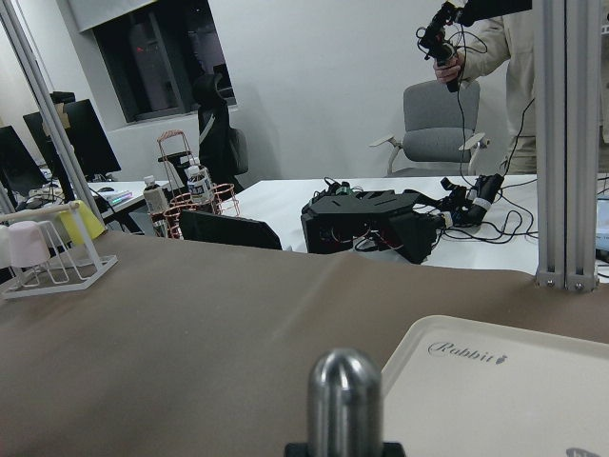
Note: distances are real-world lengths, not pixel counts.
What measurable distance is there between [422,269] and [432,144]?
1878 millimetres

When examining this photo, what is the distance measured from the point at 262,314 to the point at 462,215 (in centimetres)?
57.1

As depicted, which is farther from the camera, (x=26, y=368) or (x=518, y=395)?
(x=26, y=368)

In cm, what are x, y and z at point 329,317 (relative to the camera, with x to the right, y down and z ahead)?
(3.5, 13.4, 65.0)

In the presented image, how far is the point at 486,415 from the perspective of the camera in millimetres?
435

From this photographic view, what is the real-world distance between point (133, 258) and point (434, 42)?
3.161ft

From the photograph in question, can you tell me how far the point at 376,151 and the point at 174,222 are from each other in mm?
1868

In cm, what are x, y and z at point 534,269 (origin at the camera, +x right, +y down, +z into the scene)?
(42.9, 8.0, 82.5)

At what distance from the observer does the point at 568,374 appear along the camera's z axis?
1.497ft

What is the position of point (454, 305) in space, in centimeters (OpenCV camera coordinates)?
(20.5, 10.8, 60.7)

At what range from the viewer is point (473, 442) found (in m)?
0.412

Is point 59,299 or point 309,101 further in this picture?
point 309,101

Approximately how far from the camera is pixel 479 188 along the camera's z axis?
103.0 cm

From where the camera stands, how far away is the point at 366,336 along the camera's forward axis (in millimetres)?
589

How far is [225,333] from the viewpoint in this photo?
67.3 centimetres

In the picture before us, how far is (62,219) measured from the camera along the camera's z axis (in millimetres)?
974

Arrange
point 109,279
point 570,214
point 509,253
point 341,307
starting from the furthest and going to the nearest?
point 109,279 > point 509,253 > point 341,307 > point 570,214

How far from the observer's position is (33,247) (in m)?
0.935

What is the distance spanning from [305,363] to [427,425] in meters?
0.178

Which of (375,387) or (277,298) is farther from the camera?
(277,298)

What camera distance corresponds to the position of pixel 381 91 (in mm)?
2690

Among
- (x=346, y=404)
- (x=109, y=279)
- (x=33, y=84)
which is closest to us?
(x=346, y=404)

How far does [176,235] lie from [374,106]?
187.0 centimetres
